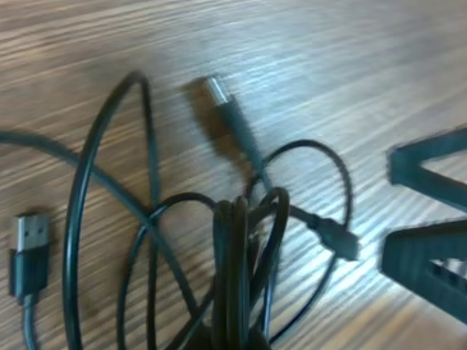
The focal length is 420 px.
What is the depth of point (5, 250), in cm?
15.1
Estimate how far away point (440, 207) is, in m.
0.315
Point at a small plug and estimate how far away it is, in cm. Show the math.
Pixel: (30, 254)
Edge pixels: (27, 295), (32, 215)
Apparent size = √((32 − 27)² + (295 − 215)²) = 80 px
Physical size ≈ 3.0 cm
Distance = focal length × physical size / apparent size = 420 × 3.0 / 80 = 15.8 cm
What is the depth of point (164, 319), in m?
0.189
